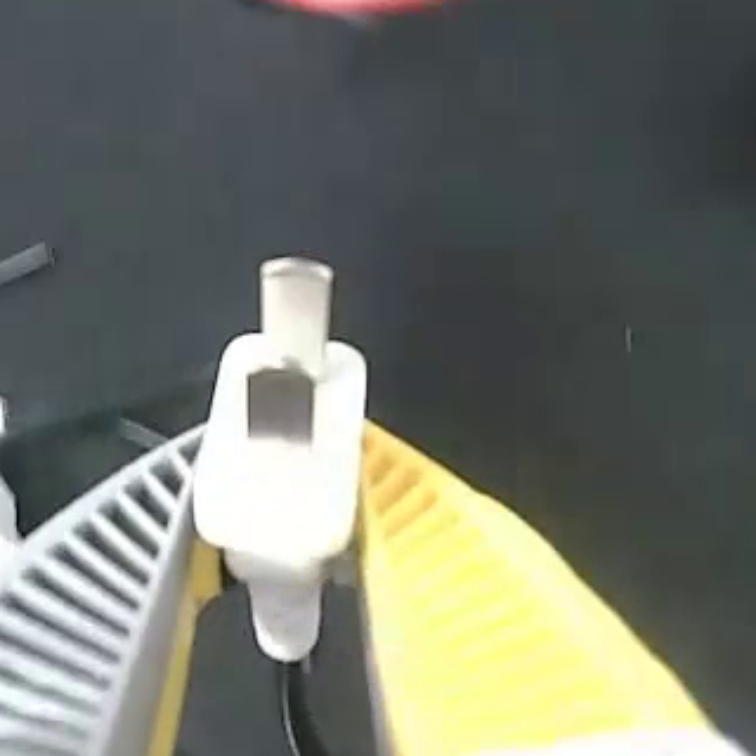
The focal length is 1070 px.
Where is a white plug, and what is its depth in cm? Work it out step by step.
Position in the image: (277, 461)
Opposite edges: (201, 450), (358, 467)
Apparent size = √((358 - 201)² + (467 - 450)²) = 158 px
Actual size ≈ 1.7 cm
Depth = focal length × actual size / apparent size = 1070 × 1.7 / 158 = 11.5 cm
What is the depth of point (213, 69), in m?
0.384
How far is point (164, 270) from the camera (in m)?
0.344
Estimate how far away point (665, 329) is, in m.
0.300
